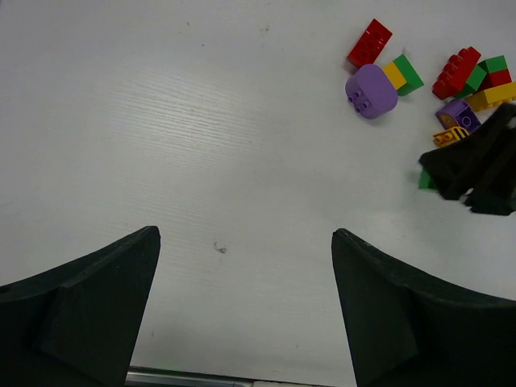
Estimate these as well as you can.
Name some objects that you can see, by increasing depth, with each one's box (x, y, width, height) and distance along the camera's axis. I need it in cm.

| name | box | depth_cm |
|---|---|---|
| purple toy block | [345, 64, 53, 55] | 37.0 |
| yellow toy block | [383, 62, 24, 28] | 37.8 |
| green toy block | [393, 54, 31, 42] | 38.1 |
| red toy block | [347, 19, 46, 50] | 38.5 |
| red toy block | [432, 47, 49, 52] | 39.6 |
| green toy block | [454, 65, 33, 33] | 40.0 |
| red toy block | [477, 69, 35, 23] | 40.6 |
| green toy block | [478, 56, 30, 17] | 40.6 |
| purple toy block | [435, 100, 46, 34] | 40.7 |

